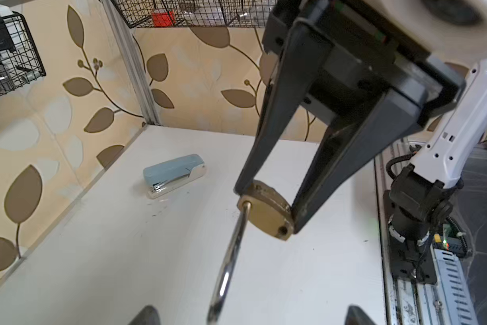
Width of the brass padlock near x=271, y=217 please.
2.0 centimetres
Can you estimate how long the brass padlock near x=271, y=217 is?
(1) 8.9 centimetres (2) 5.1 centimetres (3) 3.0 centimetres
(3)
what is distance of the brass padlock near x=271, y=217 to the camera
(1) 9.0 centimetres (2) 12.8 centimetres (3) 18.3 centimetres
(2)
